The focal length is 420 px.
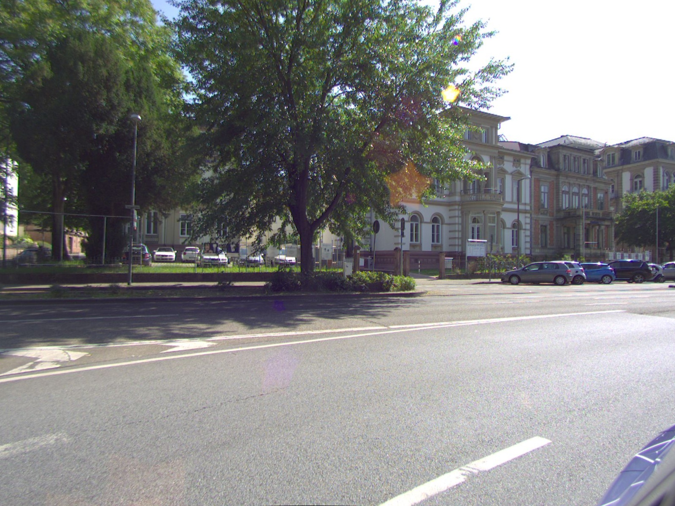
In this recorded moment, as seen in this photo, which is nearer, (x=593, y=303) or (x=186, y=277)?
(x=593, y=303)

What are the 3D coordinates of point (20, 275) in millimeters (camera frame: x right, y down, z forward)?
(-14205, 960, 17935)

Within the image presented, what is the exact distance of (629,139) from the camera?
221ft

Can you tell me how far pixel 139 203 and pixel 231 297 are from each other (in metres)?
12.4

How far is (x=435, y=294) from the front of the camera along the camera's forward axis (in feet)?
56.8

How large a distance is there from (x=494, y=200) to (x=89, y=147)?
31407 mm

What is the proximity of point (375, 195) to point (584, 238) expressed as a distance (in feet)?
114

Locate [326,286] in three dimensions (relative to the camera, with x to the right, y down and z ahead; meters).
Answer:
(-0.45, 1.27, 16.59)

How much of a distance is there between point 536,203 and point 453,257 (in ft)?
44.0

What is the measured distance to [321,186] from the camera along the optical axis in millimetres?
18084

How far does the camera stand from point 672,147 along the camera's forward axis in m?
61.3

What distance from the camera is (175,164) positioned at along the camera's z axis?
72.9ft

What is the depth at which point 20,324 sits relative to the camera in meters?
8.17

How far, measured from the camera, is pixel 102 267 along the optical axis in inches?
834

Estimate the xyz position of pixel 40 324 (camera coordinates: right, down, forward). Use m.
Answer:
(-6.08, 1.41, 8.24)

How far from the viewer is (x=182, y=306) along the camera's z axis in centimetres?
1172

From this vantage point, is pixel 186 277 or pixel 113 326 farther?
pixel 186 277

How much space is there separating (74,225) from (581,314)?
3615 cm

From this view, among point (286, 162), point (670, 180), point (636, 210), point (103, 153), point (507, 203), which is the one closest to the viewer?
point (286, 162)

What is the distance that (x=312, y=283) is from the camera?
15.9 metres

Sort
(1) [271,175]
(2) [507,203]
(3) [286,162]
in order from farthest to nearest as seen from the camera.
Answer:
(2) [507,203]
(1) [271,175]
(3) [286,162]

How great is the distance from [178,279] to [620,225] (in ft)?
182
